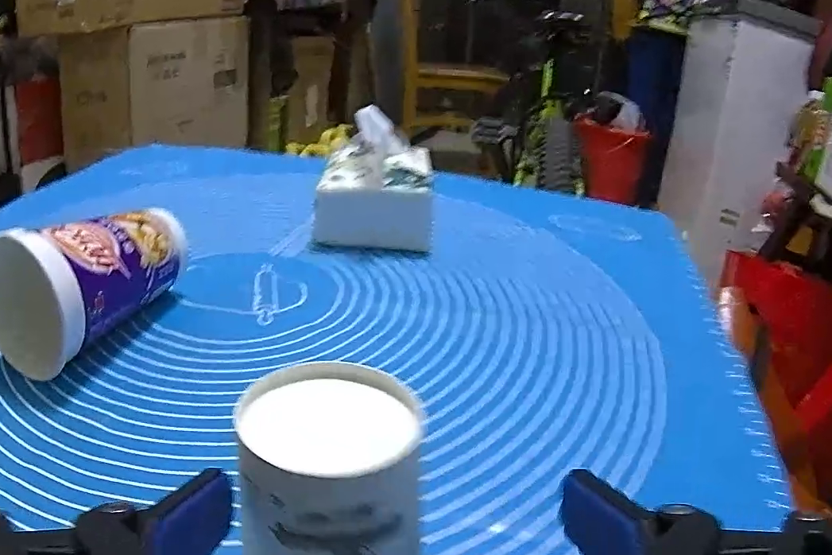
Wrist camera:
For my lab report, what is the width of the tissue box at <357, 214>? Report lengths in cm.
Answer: 8.8
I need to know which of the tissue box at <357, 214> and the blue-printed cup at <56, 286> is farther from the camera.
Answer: tissue box
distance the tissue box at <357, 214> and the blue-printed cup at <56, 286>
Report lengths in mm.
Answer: 242
